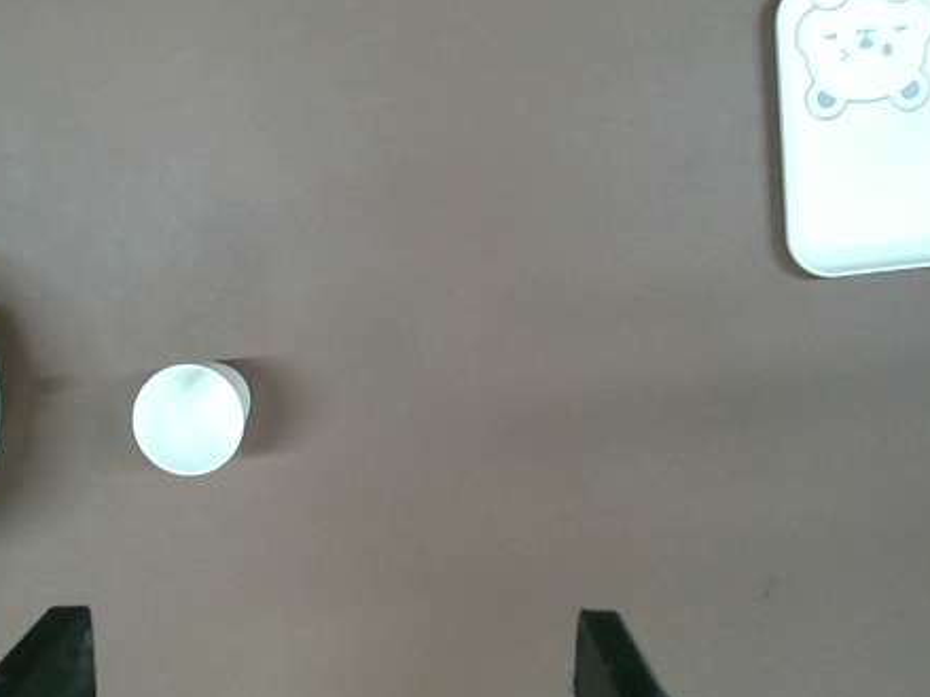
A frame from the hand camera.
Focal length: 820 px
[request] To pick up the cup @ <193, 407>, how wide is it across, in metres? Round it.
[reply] ~0.08 metres
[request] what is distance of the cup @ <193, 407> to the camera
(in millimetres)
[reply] ~569 millimetres
